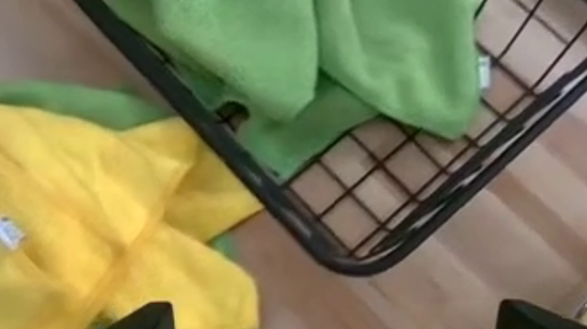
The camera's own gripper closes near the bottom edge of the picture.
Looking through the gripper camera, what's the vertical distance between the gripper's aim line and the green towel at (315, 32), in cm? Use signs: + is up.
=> 4.5
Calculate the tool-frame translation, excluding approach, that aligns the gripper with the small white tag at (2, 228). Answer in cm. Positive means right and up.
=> [-14.7, -4.2]
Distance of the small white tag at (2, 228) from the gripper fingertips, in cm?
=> 22.4
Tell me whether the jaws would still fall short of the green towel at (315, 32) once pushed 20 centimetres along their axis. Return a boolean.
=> True
